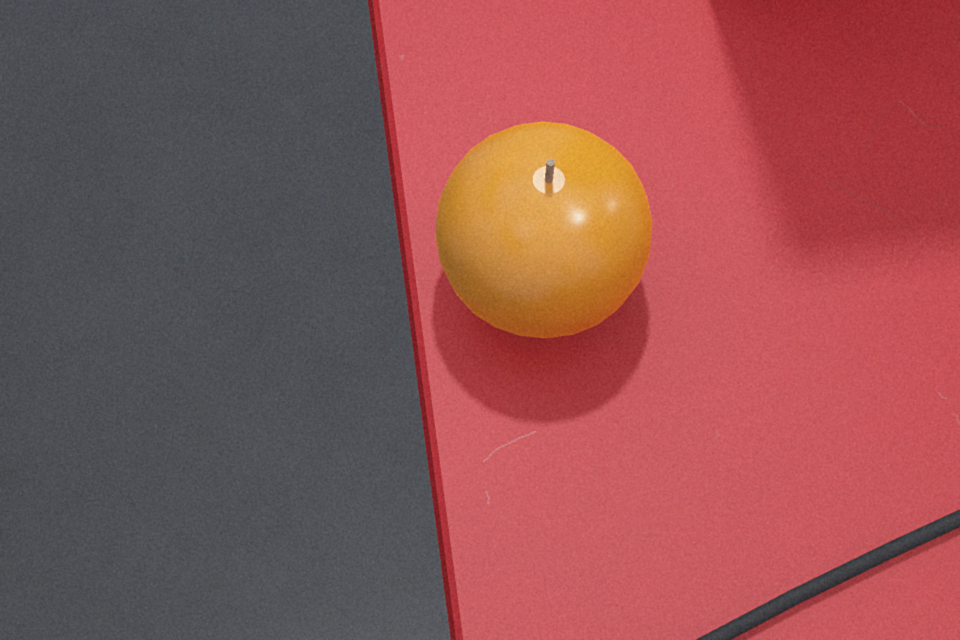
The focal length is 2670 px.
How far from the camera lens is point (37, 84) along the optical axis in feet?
5.80

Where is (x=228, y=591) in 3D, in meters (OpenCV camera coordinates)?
(-0.151, 0.163, 1.608)

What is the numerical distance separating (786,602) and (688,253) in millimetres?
121

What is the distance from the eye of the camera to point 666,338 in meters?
0.83

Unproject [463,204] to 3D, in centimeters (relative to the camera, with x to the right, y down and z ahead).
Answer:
(-0.5, -3.4, 78.9)

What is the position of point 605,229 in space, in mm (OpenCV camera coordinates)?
(37, -26, 782)

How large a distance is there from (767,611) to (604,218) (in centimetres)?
12.5

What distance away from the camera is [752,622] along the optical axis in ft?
2.56

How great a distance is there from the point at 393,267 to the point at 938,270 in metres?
0.89

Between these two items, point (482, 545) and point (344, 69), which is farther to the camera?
point (344, 69)

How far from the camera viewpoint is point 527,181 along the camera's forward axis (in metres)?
0.78

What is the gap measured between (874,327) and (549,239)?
11.9 centimetres

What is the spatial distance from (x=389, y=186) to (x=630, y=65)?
34.38 inches

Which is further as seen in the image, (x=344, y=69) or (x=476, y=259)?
(x=344, y=69)

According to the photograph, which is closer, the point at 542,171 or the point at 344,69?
the point at 542,171

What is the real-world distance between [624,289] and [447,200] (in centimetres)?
5.9

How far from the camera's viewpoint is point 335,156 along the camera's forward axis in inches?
68.83

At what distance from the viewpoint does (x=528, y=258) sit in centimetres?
77.9

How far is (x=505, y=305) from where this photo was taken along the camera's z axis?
2.589ft

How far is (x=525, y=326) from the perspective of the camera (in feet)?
2.61

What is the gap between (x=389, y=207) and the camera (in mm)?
1732
